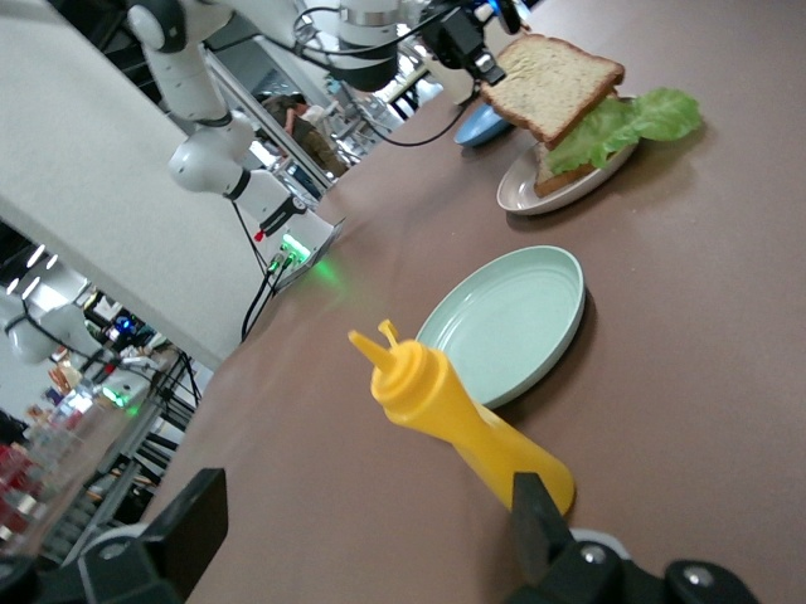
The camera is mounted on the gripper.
<question>Relative to where the hand is now, is the yellow mustard bottle left or right?</question>
<answer>right</answer>
<question>How far are the pincers' tips from the plate @ (508, 321)?</question>
<answer>13.0 in</answer>
<question>Quick check: fingertips to the yellow mustard bottle, along the approach axis, how far?</question>
<answer>3.4 in</answer>
